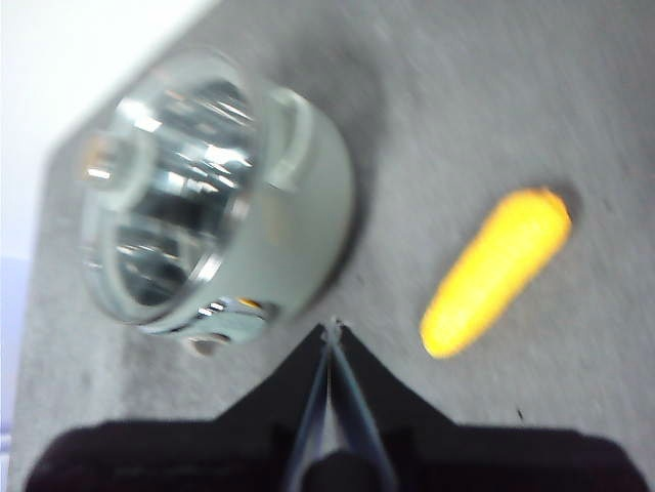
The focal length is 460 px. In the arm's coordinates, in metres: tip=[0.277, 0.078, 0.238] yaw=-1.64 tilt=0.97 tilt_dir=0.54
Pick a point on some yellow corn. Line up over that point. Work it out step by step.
Yellow corn: pixel (526, 230)
Going straight down, the gripper lands at: (560, 385)
Gap right in the picture ≈ 0.006 m (as if seen from straight overhead; perspective puts the point's pixel left of the landing spot)
Gap up in the picture ≈ 0.093 m
Picture right, in the arm's axes = (cos(yaw), sin(yaw)) = (cos(-1.64), sin(-1.64)) = (-0.069, -0.998)
Picture up, in the arm's axes = (-sin(yaw), cos(yaw)) = (0.998, -0.069)
Move = gap right · picture right + gap up · picture up = 0.006 · (-0.069, -0.998) + 0.093 · (0.998, -0.069) = (0.092, -0.012) m
New position = tip + move = (0.277, 0.078) + (0.092, -0.012) = (0.369, 0.066) m
Distance to move = √(0.092² + (-0.012)²) = 0.093 m
Lined up before moving (within 0.02 m)? 0.093 ≥ 0.02, so no
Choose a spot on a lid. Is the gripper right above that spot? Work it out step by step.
Lid: pixel (169, 169)
Going straight down, the gripper lands at: (560, 385)
Gap right in the picture ≈ -0.293 m
Gap up in the picture ≈ 0.206 m
Picture right, in the arm's axes = (cos(yaw), sin(yaw)) = (cos(-1.64), sin(-1.64)) = (-0.069, -0.998)
Picture up, in the arm's axes = (-sin(yaw), cos(yaw)) = (0.998, -0.069)
Move = gap right · picture right + gap up · picture up = -0.293 · (-0.069, -0.998) + 0.206 · (0.998, -0.069) = (0.226, 0.278) m
New position = tip + move = (0.277, 0.078) + (0.226, 0.278) = (0.503, 0.356) m
Distance to move = √(0.226² + 0.278²) = 0.358 m
Lined up (within 0.02 m)? 0.358 ≥ 0.02, so no
